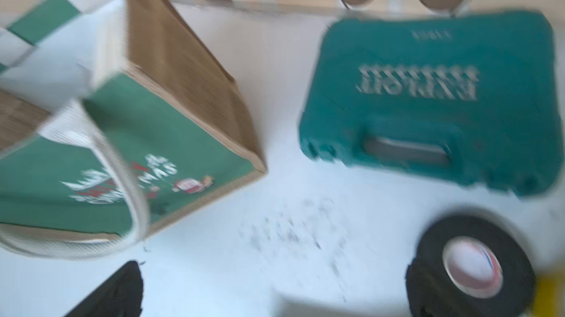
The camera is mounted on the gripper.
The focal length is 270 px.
Prompt: Will the fingertips stop short of the green tool case at (433, 97) if the gripper is pushed forward 30 centimetres?
Response: no

Prompt: Direction check: does moving the canvas bag at (159, 133) to the black tape roll mean going left or right in the image?
Response: right

Prompt: To reach the canvas bag at (159, 133), which way would the green tool case at (433, 97) need to slide across the image, right or left?
Response: left

Prompt: To put the canvas bag at (159, 133) at the black tape roll, which way in the frame must it move? Answer with up or down.
Response: down

Prompt: Down or up in the picture: which way must the green tool case at (433, 97) go to end up at the black tape roll?
Response: down

